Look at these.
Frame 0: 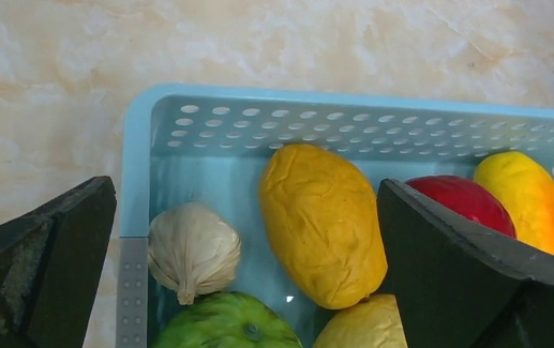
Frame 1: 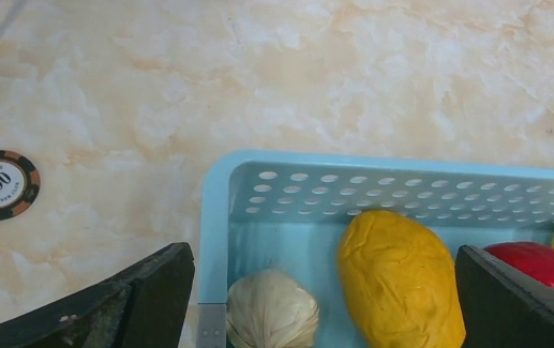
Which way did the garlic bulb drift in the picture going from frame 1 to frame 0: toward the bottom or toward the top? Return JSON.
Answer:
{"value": "toward the top"}
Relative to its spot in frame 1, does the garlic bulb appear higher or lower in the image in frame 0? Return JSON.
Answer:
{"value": "higher"}
